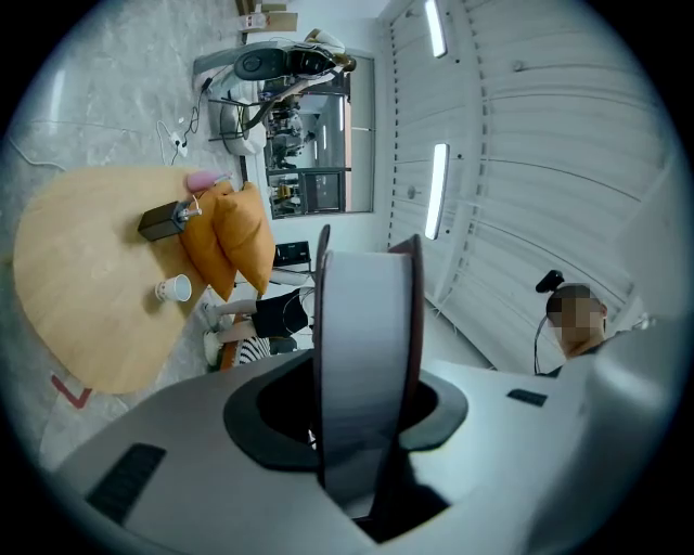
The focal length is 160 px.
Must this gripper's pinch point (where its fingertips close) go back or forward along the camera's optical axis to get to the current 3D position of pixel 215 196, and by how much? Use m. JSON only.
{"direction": "forward", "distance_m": 0.388}

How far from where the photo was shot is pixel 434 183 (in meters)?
1.713

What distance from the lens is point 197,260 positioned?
0.477 metres

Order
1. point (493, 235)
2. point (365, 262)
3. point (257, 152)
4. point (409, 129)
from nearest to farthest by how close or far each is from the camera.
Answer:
point (365, 262), point (493, 235), point (257, 152), point (409, 129)

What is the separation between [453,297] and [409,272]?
2.635m

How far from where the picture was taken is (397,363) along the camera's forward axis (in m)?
0.070

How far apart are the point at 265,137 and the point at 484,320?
409.3cm

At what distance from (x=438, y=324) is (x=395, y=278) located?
252.1 cm

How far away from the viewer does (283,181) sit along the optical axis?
2.849m

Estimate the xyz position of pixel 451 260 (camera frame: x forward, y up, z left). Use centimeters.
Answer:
(193.5, 15.1, -142.9)

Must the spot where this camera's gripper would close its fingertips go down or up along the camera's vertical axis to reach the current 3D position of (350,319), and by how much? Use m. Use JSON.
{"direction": "up", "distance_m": 0.032}

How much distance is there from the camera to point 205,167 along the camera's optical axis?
3.807 feet

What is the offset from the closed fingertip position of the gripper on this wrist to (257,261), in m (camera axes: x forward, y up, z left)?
(0.458, 0.092, 0.326)

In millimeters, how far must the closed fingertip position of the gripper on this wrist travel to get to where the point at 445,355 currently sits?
2178

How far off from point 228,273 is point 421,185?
289.1 cm

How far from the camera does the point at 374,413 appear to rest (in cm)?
6.8

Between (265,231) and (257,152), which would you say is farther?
(257,152)

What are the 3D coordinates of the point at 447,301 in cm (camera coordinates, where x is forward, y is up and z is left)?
(221.3, -45.1, -156.7)

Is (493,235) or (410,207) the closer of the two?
(493,235)

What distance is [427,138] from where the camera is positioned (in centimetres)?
192.6

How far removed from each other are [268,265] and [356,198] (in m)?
3.207

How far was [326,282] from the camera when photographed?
7.4cm

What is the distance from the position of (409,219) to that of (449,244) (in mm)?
1160

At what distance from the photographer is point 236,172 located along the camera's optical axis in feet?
6.611

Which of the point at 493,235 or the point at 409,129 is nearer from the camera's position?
the point at 493,235

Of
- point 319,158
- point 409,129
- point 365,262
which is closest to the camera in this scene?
point 365,262

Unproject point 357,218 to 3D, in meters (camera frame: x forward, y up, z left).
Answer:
(3.380, 1.144, -0.296)
